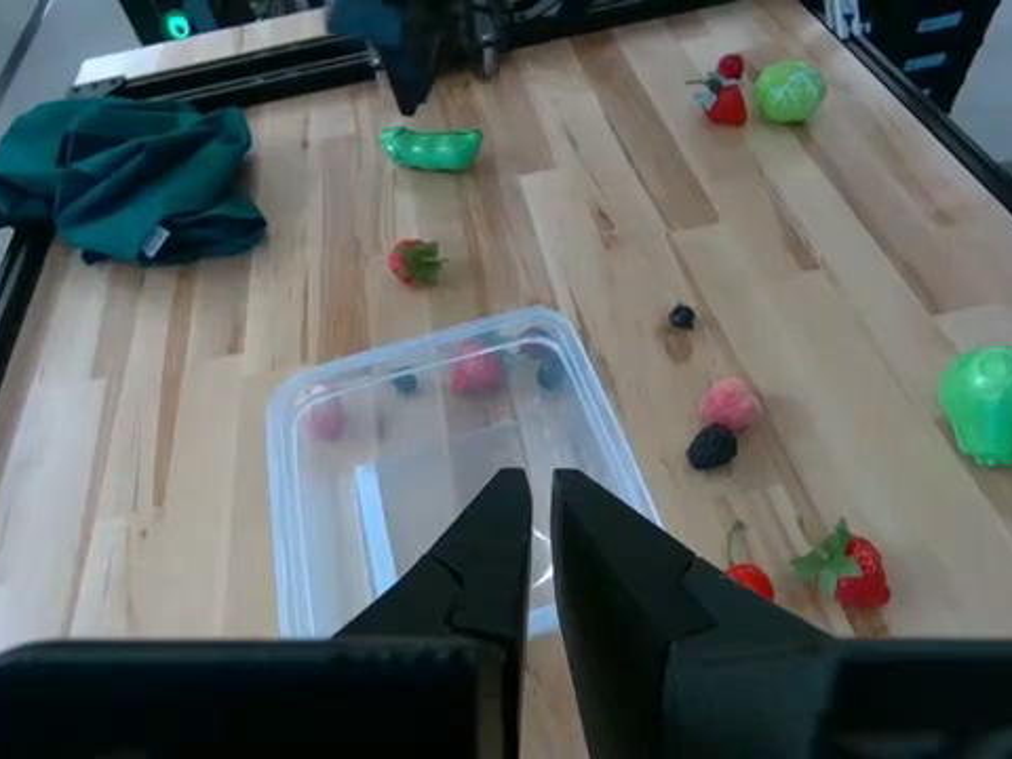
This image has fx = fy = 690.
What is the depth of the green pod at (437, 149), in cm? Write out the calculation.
True size ≈ 8.3 cm
Edge pixels: (384, 148), (477, 151)
Size in pixels = √((477 - 384)² + (151 - 148)²) = 93 px
Distance from the camera = focal length · true size / size in pixels = 690 · 8.3 / 93 = 61.6 cm
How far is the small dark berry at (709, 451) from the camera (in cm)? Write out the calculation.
True size ≈ 2.8 cm
Edge pixels: (695, 466), (730, 430)
Size in pixels = √((730 - 695)² + (466 - 430)²) = 50 px
Distance from the camera = focal length · true size / size in pixels = 690 · 2.8 / 50 = 38.6 cm
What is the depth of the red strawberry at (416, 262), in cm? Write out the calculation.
True size ≈ 3.8 cm
Edge pixels: (388, 262), (441, 262)
Size in pixels = 441 - 388 = 53 px
Distance from the camera = focal length · true size / size in pixels = 690 · 3.8 / 53 = 49.5 cm
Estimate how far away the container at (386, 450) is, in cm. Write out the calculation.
True size ≈ 20.6 cm
Edge pixels: (274, 541), (626, 446)
Size in pixels = √((626 - 274)² + (541 - 446)²) = 365 px
Distance from the camera = focal length · true size / size in pixels = 690 · 20.6 / 365 = 38.9 cm
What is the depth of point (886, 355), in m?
0.417
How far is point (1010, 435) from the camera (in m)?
0.346
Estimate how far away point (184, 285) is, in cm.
55.3
